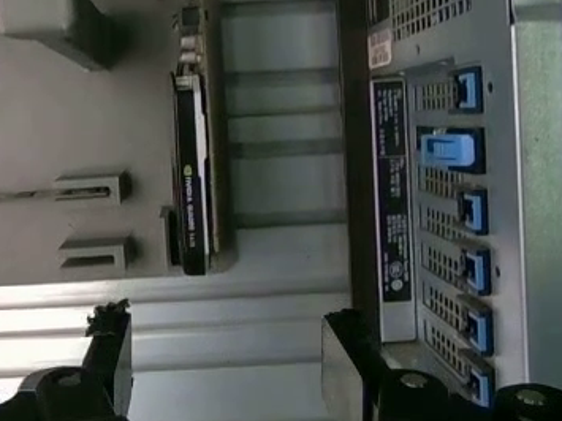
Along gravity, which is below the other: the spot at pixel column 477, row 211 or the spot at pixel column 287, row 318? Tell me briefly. It's the spot at pixel column 287, row 318.
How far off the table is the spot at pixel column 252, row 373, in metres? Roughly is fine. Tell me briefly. Its height is 0.00 m.
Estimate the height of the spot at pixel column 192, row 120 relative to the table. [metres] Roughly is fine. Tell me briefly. Its height is 0.08 m.
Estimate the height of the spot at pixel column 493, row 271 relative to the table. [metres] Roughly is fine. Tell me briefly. Its height is 0.15 m.
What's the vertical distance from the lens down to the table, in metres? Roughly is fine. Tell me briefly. It's 0.35 m up.
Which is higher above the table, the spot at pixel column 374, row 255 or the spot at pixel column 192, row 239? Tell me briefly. It's the spot at pixel column 192, row 239.
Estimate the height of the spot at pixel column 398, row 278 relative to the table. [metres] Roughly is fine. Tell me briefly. Its height is 0.02 m.
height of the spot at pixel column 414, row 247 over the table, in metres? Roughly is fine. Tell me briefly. Its height is 0.02 m.
